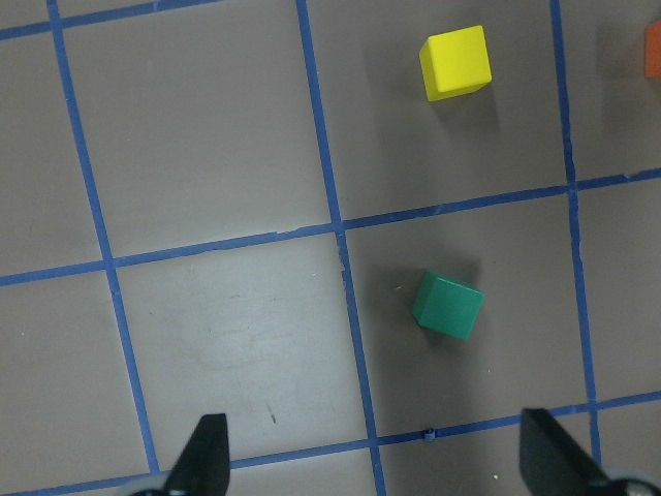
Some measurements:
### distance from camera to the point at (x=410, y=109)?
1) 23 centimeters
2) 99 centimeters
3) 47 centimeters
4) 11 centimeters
3)

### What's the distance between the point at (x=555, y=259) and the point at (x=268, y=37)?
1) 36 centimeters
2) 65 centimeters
1)

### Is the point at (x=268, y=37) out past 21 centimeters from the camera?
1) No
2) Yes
2)

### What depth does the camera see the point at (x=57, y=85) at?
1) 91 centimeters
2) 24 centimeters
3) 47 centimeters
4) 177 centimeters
3)

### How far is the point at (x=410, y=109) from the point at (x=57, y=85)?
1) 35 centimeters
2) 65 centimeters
1)

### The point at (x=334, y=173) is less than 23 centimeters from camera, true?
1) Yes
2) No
2)

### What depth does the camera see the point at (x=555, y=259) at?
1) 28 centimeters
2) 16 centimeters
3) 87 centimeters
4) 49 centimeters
4)

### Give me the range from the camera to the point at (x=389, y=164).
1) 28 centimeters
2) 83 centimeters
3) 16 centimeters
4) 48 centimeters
4)

